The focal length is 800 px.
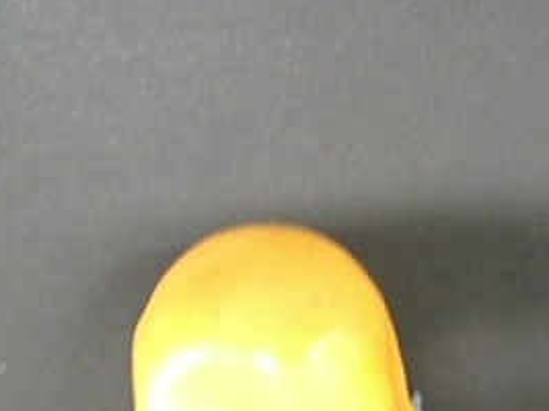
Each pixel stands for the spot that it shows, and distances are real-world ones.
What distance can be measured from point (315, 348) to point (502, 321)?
0.218 feet

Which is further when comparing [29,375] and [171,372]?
[29,375]

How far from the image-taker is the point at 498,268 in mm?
181

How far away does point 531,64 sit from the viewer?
178 millimetres

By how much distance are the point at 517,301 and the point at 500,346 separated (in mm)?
11

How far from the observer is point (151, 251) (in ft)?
0.60

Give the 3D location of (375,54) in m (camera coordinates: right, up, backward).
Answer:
(0.023, 0.033, -0.179)

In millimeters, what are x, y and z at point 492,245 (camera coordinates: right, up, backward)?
(51, -9, -181)

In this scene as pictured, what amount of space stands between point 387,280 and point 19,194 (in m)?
0.08

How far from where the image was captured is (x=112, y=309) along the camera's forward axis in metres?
0.18

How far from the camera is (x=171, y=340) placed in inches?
5.48

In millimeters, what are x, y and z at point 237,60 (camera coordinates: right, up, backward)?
(-8, 31, -179)

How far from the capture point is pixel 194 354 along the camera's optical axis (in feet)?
0.45

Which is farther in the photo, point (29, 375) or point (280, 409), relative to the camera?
point (29, 375)

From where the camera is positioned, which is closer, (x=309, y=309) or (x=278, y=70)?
(x=309, y=309)

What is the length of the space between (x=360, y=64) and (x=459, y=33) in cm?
2.3

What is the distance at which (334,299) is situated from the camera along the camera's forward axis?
139 mm

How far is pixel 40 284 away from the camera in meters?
0.18

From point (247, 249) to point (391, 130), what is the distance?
53mm

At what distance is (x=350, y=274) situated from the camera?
5.71 inches

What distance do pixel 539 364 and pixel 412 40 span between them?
0.08m
